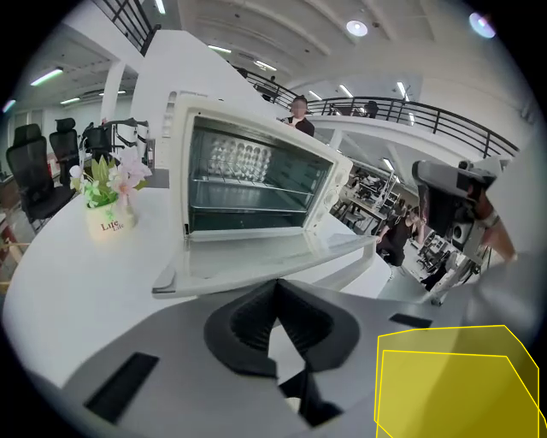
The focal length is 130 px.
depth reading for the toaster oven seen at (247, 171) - 43.5 centimetres
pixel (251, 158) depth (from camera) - 40.9 centimetres
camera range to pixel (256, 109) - 289.5 centimetres
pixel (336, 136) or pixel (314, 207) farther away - Pixel (336, 136)
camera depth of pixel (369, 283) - 31.6 centimetres
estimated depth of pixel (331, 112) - 367.0 centimetres
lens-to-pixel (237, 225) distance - 28.7 centimetres
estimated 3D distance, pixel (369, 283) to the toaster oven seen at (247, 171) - 54.0 centimetres
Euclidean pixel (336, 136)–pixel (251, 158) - 420.1 centimetres
